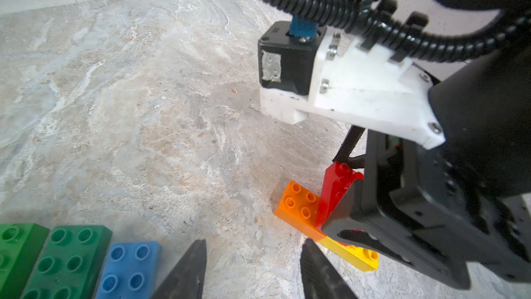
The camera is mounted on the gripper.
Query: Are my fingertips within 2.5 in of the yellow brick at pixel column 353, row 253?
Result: Nope
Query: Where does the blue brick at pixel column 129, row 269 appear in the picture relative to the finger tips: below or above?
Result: Below
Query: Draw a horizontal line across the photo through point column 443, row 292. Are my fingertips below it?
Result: Nope
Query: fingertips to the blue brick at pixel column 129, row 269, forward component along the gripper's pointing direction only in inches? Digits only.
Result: 0.9
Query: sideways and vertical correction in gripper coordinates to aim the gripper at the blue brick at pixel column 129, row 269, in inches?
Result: 3.5 left; 2.2 down
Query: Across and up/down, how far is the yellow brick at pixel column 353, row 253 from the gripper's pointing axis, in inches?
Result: 3.3 right; 2.8 down
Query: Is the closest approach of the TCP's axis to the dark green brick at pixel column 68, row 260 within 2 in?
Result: Nope
